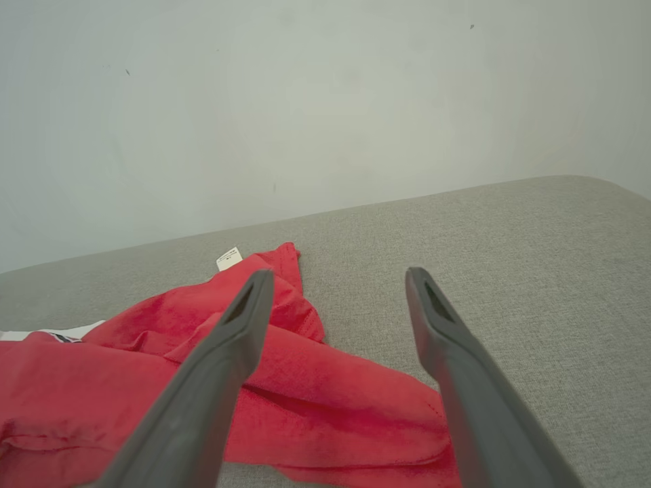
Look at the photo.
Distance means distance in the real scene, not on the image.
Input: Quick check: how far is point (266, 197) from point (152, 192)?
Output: approx. 22.5 cm
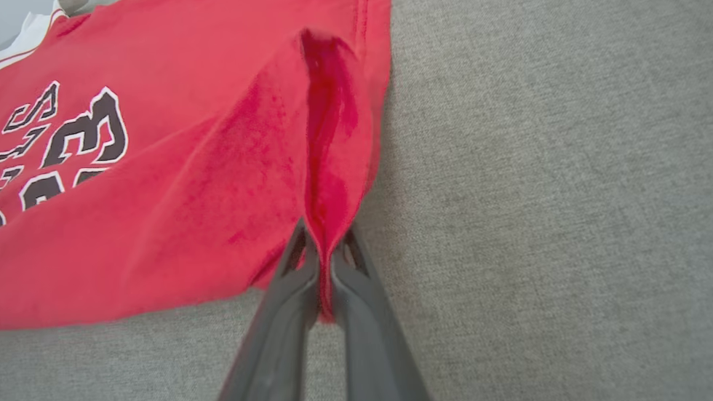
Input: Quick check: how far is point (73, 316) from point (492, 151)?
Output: approx. 20.3 cm
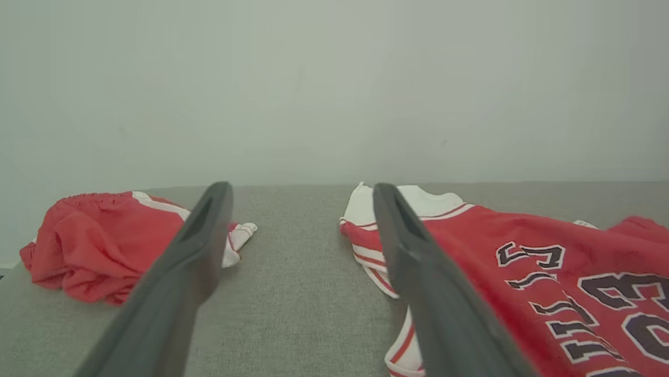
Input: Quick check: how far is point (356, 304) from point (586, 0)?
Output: approx. 64.5 cm
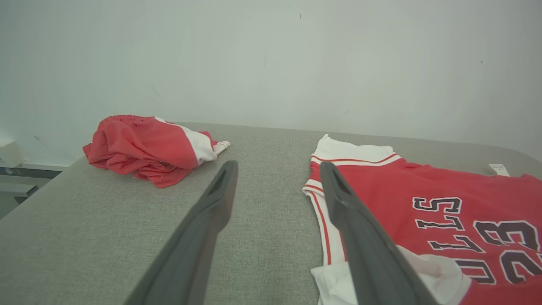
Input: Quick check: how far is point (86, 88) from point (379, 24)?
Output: approx. 87.4 cm
